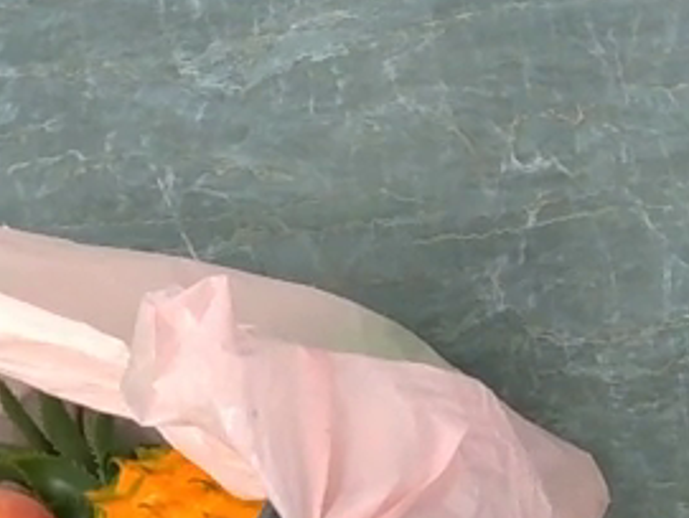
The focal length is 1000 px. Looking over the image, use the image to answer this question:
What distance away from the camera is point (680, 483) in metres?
0.429

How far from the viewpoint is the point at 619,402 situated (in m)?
0.447

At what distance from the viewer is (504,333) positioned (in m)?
0.470

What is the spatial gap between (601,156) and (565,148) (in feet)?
0.058

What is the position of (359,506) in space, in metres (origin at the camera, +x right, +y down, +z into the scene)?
(0.002, 0.030, 0.120)

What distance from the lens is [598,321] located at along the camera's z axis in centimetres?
46.2

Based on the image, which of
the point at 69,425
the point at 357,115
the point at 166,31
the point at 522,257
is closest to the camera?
the point at 69,425

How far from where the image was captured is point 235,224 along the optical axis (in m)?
0.524

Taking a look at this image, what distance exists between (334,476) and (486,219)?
0.377 m

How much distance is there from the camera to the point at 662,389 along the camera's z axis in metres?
0.444

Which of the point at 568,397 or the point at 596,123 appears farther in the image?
the point at 596,123

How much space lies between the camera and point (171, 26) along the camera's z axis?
575 millimetres

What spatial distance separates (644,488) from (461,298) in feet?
0.401

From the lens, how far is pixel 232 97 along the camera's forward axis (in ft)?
1.803

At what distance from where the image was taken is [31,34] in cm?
59.8

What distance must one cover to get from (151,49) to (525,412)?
0.294m

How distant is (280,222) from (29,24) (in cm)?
21.3

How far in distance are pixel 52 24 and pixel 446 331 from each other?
0.305m

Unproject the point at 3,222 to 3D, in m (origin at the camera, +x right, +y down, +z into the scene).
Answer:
(-0.191, -0.020, 0.559)

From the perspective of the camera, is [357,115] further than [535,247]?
Yes

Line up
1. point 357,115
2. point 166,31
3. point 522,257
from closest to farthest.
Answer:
1. point 522,257
2. point 357,115
3. point 166,31

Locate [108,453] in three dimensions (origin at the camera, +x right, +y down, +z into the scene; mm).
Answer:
(-104, 86, 431)

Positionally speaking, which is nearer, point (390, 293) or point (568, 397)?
point (568, 397)
